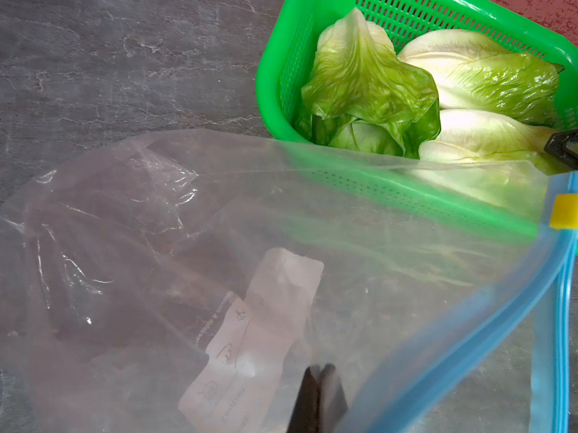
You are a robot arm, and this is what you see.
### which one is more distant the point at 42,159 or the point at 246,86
The point at 246,86.

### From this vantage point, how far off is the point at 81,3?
Around 0.351 m.

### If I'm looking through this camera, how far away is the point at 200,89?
Around 0.335 m.

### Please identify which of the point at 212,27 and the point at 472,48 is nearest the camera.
The point at 472,48.

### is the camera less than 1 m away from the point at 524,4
Yes.

